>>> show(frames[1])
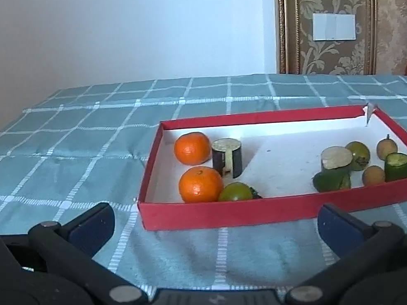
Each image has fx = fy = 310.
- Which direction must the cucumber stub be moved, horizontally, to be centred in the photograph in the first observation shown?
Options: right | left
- left
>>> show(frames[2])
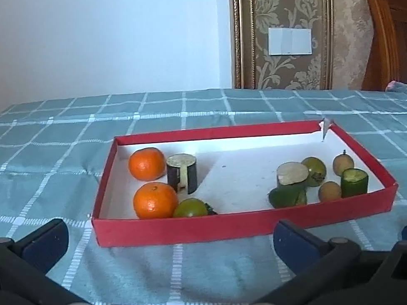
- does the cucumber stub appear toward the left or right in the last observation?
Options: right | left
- right
